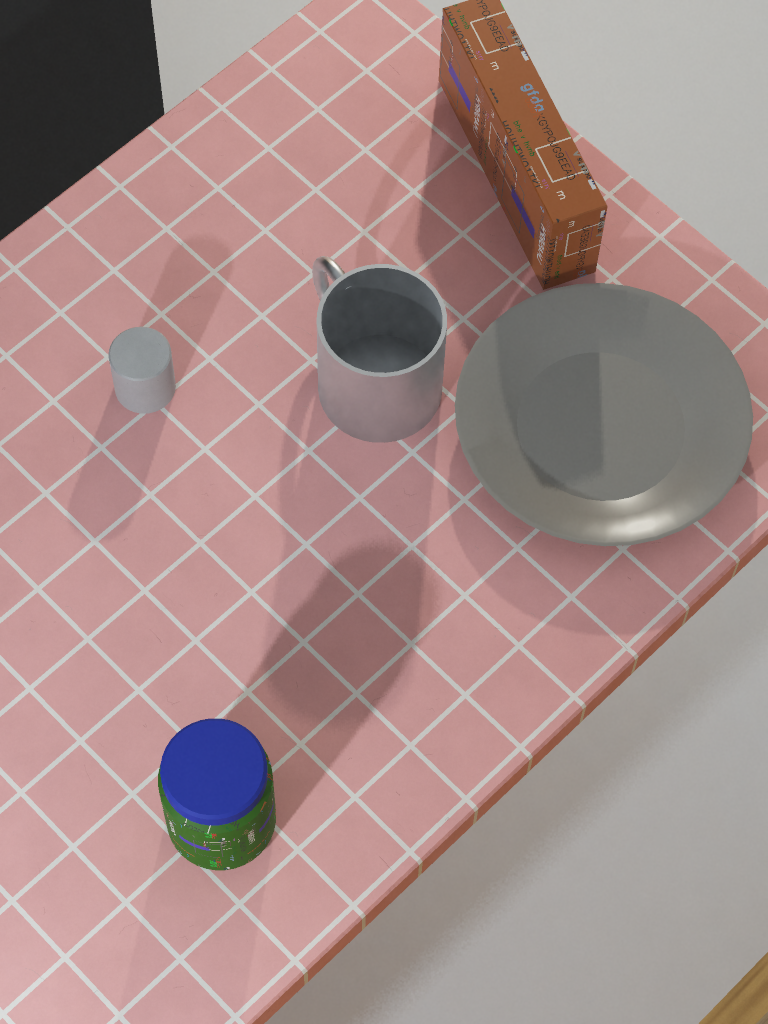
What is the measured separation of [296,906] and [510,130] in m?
0.54

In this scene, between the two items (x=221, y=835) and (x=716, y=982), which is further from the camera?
(x=716, y=982)

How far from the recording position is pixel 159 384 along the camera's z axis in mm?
1532

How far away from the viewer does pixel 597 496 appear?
1.53m

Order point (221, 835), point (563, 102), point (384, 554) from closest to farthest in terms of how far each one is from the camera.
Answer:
1. point (221, 835)
2. point (384, 554)
3. point (563, 102)

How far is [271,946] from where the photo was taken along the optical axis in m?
1.40

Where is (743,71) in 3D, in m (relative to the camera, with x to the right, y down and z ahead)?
(0.388, -0.476, 2.496)

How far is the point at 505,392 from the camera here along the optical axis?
156.2 cm

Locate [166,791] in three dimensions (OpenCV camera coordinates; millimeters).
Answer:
(-126, 162, 1343)

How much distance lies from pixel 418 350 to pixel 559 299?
0.10 meters

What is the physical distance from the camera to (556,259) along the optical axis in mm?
1576

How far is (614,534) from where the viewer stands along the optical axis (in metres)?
1.50

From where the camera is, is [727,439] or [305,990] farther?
[305,990]

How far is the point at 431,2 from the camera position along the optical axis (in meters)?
2.53

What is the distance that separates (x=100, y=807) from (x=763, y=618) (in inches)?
37.40

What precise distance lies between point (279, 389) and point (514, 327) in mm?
165

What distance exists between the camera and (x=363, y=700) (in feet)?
4.83

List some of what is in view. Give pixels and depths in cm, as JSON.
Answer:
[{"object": "plate", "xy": [604, 414], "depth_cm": 156.1}, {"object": "jar", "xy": [217, 794], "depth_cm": 134.1}]
